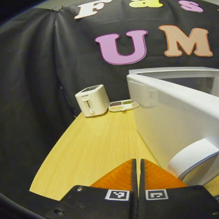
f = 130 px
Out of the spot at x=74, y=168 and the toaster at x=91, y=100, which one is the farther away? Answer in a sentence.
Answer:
Comparing the toaster at x=91, y=100 and the spot at x=74, y=168, the more distant object is the toaster at x=91, y=100.
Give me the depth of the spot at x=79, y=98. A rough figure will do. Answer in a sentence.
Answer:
The photo places the spot at x=79, y=98 at a depth of 61 centimetres.
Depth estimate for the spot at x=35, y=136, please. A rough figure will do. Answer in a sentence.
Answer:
The distance between the lens and the spot at x=35, y=136 is 67 centimetres.
